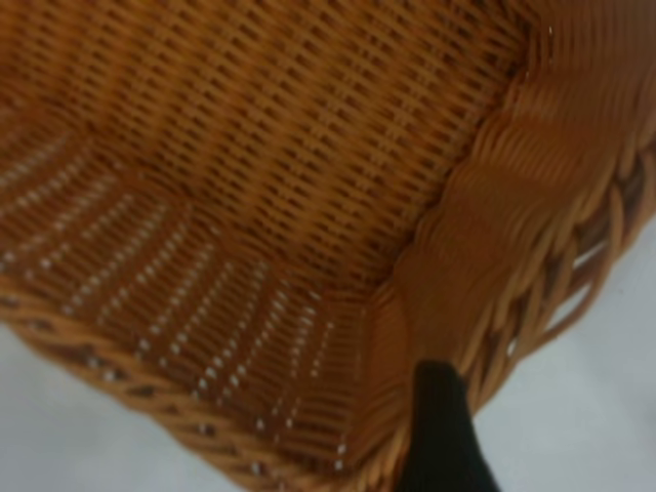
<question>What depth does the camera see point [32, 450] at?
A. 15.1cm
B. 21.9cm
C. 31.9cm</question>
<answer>C</answer>
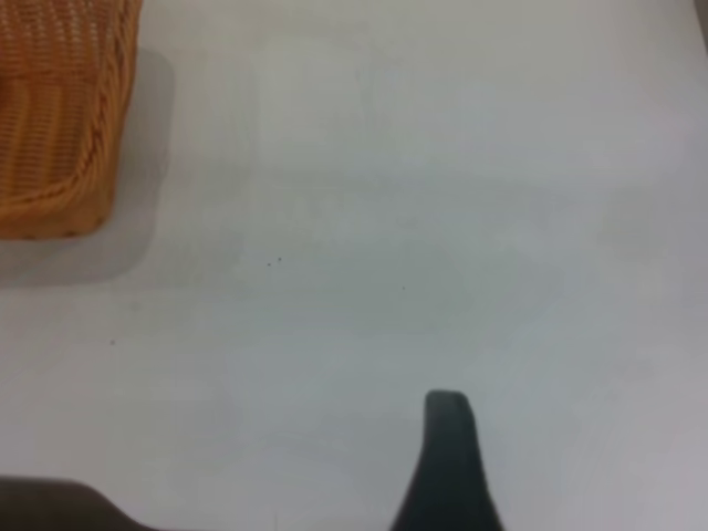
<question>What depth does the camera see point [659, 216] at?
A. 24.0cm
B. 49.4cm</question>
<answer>B</answer>
